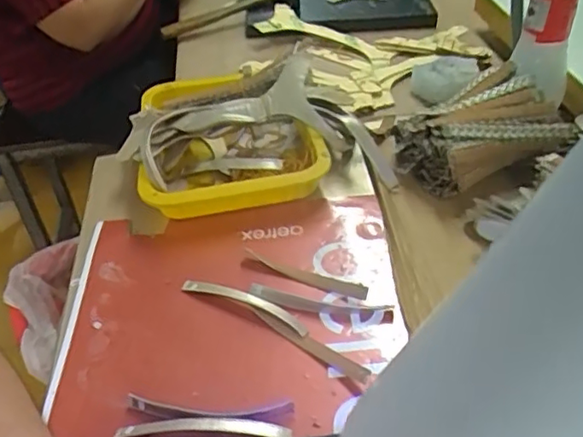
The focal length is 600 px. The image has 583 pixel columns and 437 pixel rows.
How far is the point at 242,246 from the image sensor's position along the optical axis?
0.59 metres

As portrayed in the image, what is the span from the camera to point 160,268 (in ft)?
1.86

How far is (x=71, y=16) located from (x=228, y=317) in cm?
64.6

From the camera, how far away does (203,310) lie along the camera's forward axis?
52.8 centimetres

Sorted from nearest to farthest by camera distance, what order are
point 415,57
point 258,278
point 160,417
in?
point 160,417
point 258,278
point 415,57

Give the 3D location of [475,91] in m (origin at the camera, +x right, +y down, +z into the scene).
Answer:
(0.193, -0.133, 0.632)

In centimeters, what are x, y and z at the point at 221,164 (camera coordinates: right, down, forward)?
(-7.5, -5.8, 65.0)

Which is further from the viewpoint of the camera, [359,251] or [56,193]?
[56,193]

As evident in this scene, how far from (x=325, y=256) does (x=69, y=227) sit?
3.756 feet

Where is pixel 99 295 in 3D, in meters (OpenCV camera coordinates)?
(-0.175, 0.071, 0.552)

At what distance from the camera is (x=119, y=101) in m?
1.10

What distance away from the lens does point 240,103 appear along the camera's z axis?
66.1 centimetres

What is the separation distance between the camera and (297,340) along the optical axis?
1.618 ft

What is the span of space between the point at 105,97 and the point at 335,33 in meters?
0.49

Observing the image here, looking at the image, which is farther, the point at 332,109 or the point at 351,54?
the point at 351,54

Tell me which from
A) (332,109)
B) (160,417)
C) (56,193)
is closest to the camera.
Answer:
(160,417)

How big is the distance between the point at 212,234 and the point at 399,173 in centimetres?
20.6

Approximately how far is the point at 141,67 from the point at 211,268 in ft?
2.01

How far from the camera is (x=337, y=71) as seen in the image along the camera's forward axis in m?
0.87

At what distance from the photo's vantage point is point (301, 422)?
435 mm

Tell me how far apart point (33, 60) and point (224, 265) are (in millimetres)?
698

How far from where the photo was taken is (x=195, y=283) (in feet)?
1.78

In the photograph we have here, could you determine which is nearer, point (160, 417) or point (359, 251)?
point (160, 417)
